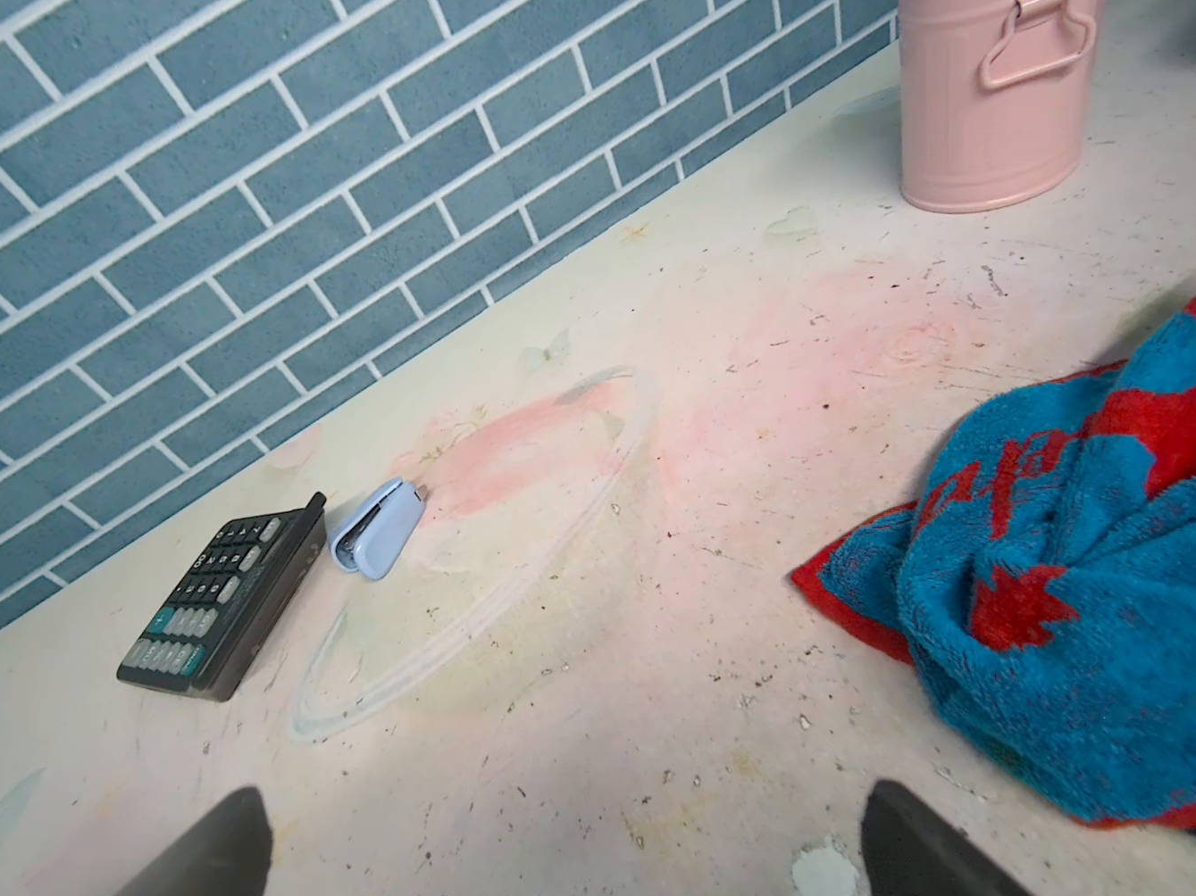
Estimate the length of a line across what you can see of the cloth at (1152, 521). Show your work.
Real span ≈ 16.8 cm
Opposite edges: (1095, 824), (1195, 300)
Span in pixels = √((1195 − 1095)² + (824 − 300)²) = 533 px
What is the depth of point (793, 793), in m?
0.199
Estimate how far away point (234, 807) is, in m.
0.089
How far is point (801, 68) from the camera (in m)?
0.571
